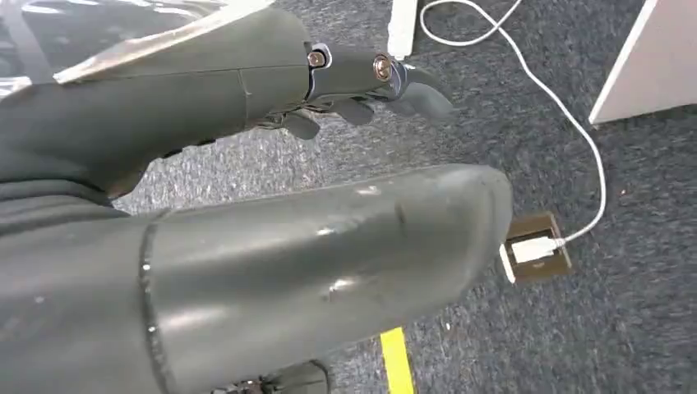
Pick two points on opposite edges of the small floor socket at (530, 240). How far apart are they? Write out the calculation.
Actual span ~ 12.2 cm
Endpoints: (526, 217), (539, 279)
Span in pixels = sqrt((539 - 526)**2 + (279 - 217)**2) = 63 px
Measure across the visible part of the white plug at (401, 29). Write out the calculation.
Actual span ~ 6.4 cm
Endpoints: (388, 28), (415, 31)
Span in pixels = sqrt((415 - 388)**2 + (31 - 28)**2) = 27 px
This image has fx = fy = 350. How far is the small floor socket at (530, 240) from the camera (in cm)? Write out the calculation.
Depth = focal length * actual span / span in pixels = 350 * 12.2 / 63 = 67.8 cm
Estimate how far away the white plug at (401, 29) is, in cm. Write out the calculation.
Depth = focal length * actual span / span in pixels = 350 * 6.4 / 27 = 83.0 cm
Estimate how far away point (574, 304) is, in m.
0.655
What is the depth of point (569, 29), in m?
0.793
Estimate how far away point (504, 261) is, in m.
0.688
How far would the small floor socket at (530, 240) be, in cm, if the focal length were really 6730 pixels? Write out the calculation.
Depth = focal length * actual span / span in pixels = 6730 * 12.2 / 63 = 1303.3 cm
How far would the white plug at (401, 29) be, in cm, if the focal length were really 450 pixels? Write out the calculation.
Depth = focal length * actual span / span in pixels = 450 * 6.4 / 27 = 106.7 cm
